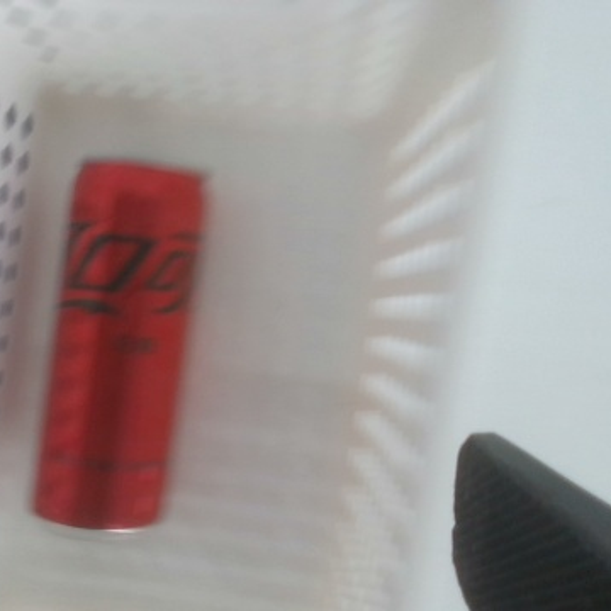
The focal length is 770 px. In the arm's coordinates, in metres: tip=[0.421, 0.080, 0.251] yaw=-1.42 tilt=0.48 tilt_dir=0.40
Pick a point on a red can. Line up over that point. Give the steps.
Red can: at (140, 202)
Going straight down, the gripper lands at: (284, 417)
Gap right in the picture ≈ -0.041 m
Gap up in the picture ≈ 0.076 m
Picture right, in the arm's axes = (cos(yaw), sin(yaw)) = (cos(-1.42), sin(-1.42)) = (0.150, -0.989)
Picture up, in the arm's axes = (-sin(yaw), cos(yaw)) = (0.989, 0.150)
Move = gap right × picture right + gap up × picture up = -0.041 × (0.150, -0.989) + 0.076 × (0.989, 0.150) = (0.069, 0.052) m
Goal = tip + move = (0.421, 0.080) + (0.069, 0.052) = (0.490, 0.132) m
Distance to move = √(0.069² + 0.052²) = 0.086 m
Lined up before moving (within 0.02 m)? 0.086 ≥ 0.02, so no
